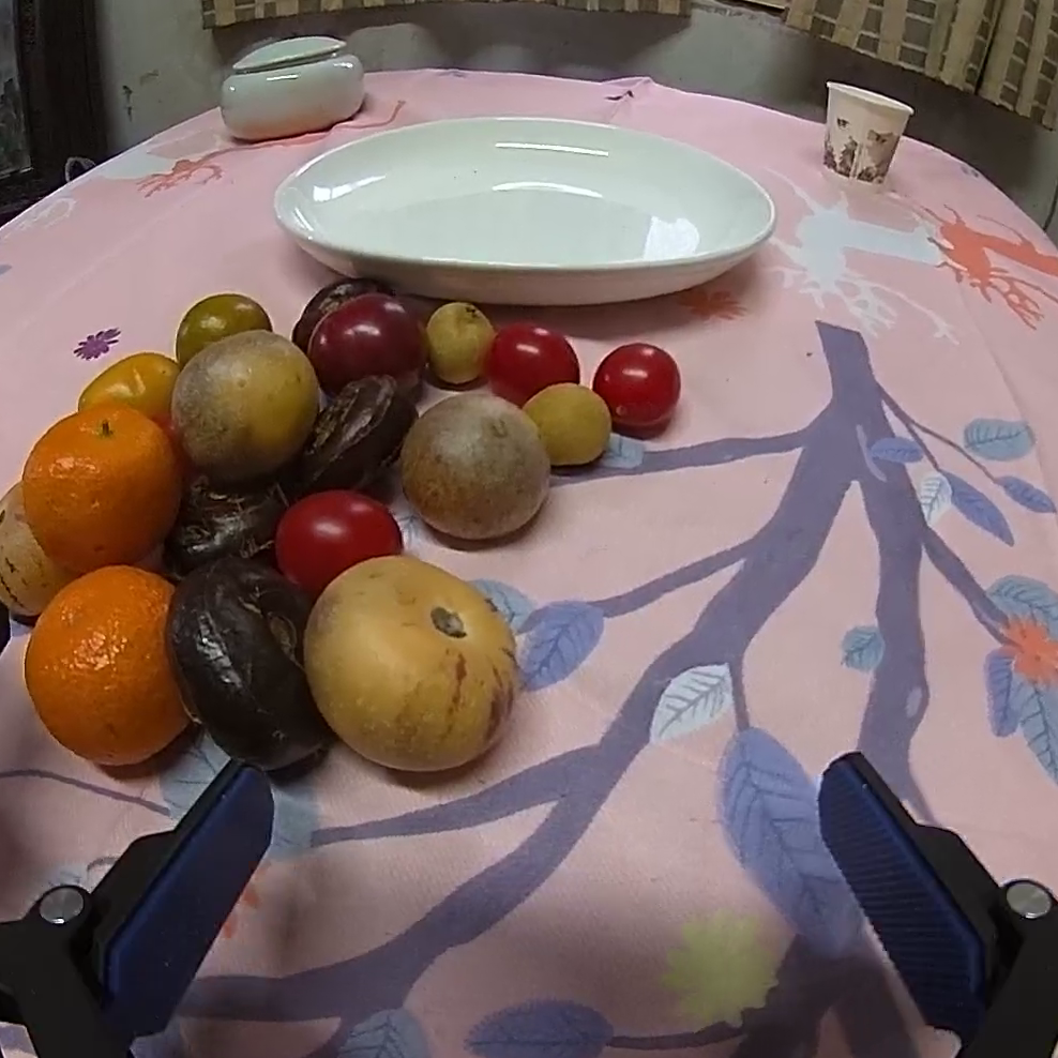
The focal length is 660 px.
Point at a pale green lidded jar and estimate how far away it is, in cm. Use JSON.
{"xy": [292, 88], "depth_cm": 42.4}
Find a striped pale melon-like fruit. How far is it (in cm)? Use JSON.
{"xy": [410, 664], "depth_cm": 11.8}
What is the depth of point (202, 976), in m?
0.104
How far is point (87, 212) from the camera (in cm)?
35.6
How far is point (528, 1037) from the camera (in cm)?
10.4
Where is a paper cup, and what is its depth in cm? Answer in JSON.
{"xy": [865, 134], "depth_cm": 38.1}
